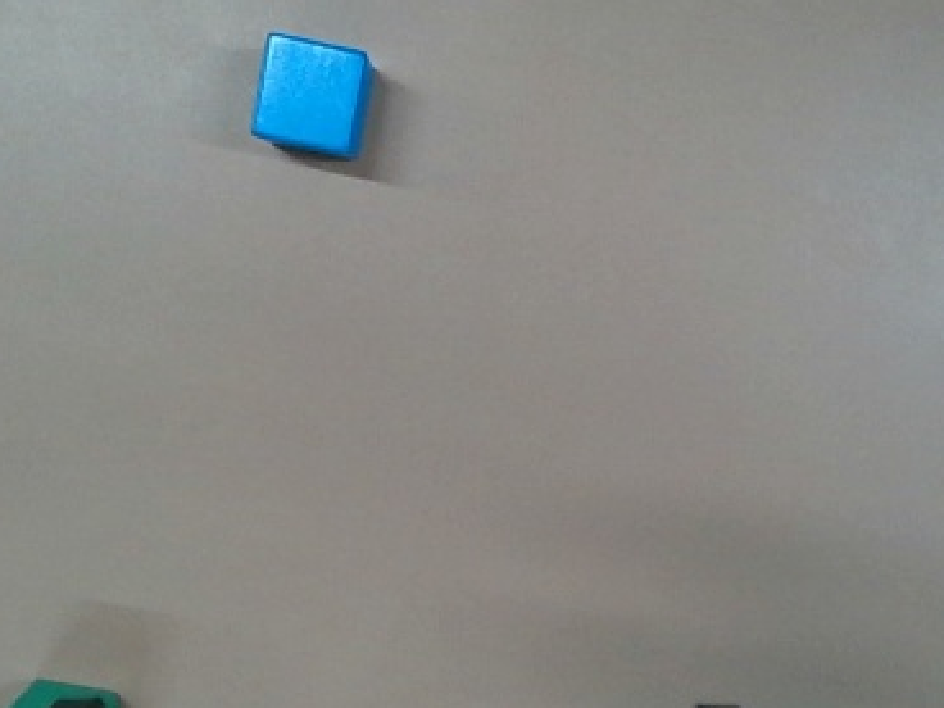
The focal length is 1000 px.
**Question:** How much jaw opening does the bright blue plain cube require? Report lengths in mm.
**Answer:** 52 millimeters

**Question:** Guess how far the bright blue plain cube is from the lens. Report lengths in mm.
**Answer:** 485 millimeters

